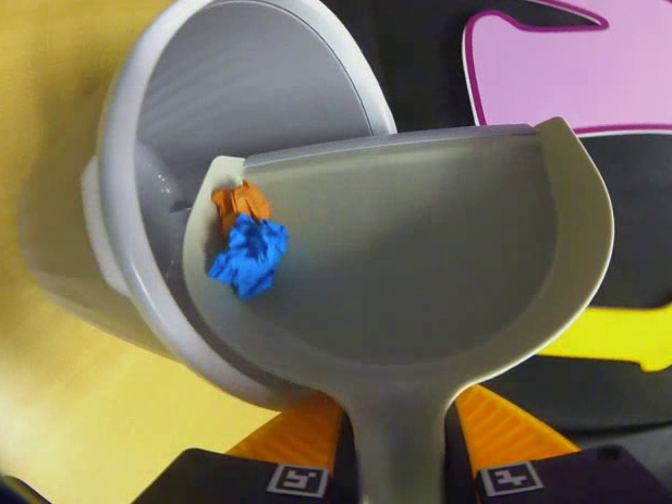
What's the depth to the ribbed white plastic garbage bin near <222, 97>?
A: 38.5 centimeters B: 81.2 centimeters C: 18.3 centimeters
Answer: C
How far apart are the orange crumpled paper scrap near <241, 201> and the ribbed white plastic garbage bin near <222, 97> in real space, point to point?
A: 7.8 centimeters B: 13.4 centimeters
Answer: A
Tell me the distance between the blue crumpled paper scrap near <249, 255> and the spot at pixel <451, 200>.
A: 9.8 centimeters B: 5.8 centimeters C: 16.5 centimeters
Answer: A
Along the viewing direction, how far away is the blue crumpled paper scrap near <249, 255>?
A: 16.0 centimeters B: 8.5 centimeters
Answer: A
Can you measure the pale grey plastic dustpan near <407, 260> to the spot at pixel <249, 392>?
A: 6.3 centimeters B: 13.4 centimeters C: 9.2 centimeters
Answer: C
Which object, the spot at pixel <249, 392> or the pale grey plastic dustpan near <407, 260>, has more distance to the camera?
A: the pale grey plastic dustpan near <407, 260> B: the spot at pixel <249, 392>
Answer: A
